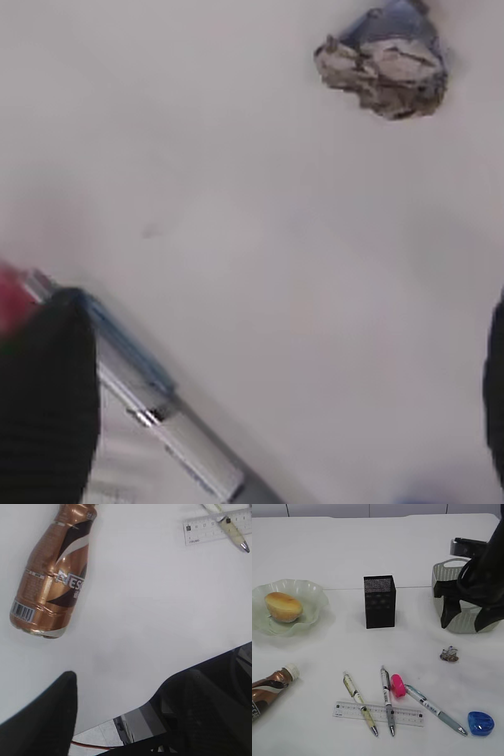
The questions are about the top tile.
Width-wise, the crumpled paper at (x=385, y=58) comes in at 3.4 cm.
